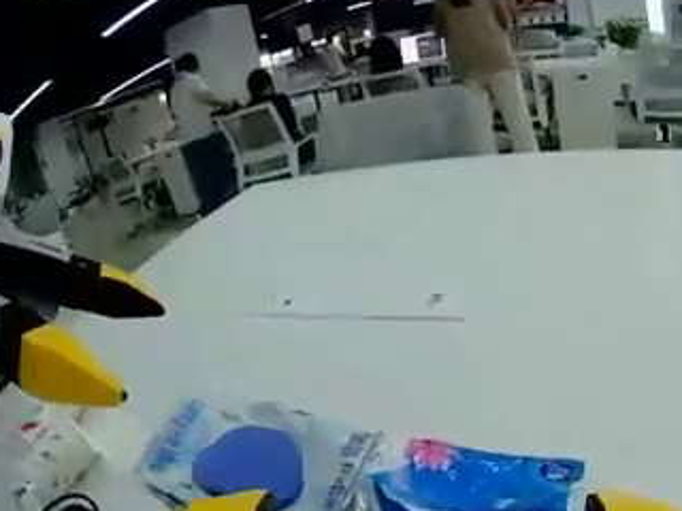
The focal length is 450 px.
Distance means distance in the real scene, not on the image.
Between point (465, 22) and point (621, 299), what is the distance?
1956mm

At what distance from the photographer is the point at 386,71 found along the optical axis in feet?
8.79

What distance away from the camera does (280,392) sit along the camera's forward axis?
0.43 m

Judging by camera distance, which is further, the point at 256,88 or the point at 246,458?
the point at 256,88

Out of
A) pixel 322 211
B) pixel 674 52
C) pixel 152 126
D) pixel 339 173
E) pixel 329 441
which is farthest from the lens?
pixel 152 126

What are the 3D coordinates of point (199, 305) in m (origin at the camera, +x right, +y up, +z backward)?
(-0.220, -0.072, -0.666)

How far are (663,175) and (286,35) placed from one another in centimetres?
337.4

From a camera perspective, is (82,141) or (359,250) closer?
(359,250)

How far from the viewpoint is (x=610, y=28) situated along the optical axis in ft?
8.66

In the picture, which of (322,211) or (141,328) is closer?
(141,328)

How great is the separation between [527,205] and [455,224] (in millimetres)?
123

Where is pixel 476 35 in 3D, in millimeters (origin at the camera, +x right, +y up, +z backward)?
(607, 1086, -1925)

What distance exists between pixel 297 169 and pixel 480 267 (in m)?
2.53

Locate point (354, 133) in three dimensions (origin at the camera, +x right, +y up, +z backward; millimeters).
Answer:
(31, 340, -1218)

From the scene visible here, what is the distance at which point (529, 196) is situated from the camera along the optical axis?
27.19 inches

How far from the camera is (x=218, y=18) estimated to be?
5240 mm

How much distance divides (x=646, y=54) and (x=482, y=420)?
308.5 centimetres

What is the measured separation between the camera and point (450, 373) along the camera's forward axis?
38.0cm

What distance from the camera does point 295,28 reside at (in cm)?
330.0

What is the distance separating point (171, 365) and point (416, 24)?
3.25 meters

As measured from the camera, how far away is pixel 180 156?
13.652 feet

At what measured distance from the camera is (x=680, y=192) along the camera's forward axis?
0.57 m

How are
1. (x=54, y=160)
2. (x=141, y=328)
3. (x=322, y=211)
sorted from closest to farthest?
(x=141, y=328) < (x=322, y=211) < (x=54, y=160)
